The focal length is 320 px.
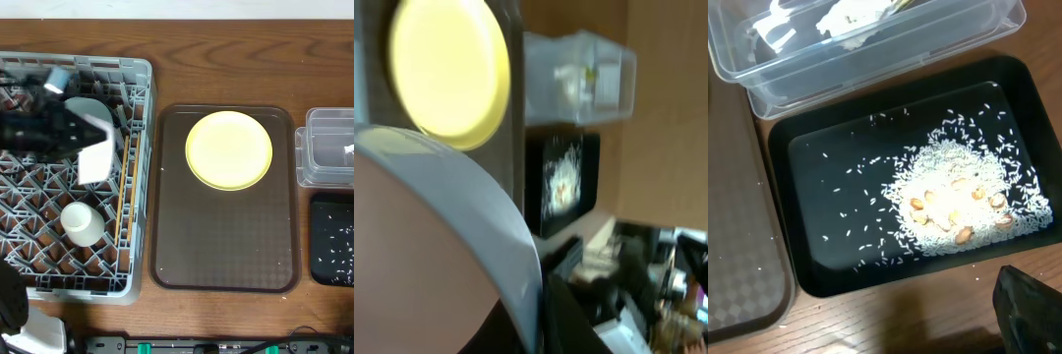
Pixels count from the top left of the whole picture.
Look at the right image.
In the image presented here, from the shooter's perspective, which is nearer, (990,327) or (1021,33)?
(990,327)

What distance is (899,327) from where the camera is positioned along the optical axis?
1.072 feet

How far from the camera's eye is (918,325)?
1.075ft

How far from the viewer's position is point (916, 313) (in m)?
0.33

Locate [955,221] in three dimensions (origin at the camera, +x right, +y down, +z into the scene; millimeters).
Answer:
(70, 46, 342)

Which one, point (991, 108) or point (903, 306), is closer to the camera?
point (903, 306)

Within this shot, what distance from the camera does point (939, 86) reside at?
358 mm

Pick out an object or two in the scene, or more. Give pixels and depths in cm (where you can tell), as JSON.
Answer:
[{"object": "black tray", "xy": [816, 265], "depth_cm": 33.5}, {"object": "clear tub", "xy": [856, 40]}]

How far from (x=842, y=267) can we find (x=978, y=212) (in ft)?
0.49

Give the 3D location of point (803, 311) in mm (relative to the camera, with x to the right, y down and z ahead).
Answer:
(-87, 142, 328)

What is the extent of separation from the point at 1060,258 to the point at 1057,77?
7.33 inches

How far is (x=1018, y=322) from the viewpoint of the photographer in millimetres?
90

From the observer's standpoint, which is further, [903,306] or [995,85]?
[995,85]

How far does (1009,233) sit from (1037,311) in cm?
27.3

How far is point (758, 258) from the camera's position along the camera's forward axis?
1.102 ft

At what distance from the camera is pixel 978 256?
0.33 meters

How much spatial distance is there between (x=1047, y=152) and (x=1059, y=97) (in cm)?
6.6

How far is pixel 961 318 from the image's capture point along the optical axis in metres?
0.33
